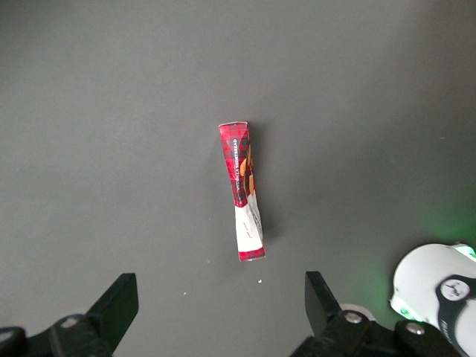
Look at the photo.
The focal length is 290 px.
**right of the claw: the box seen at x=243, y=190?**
yes

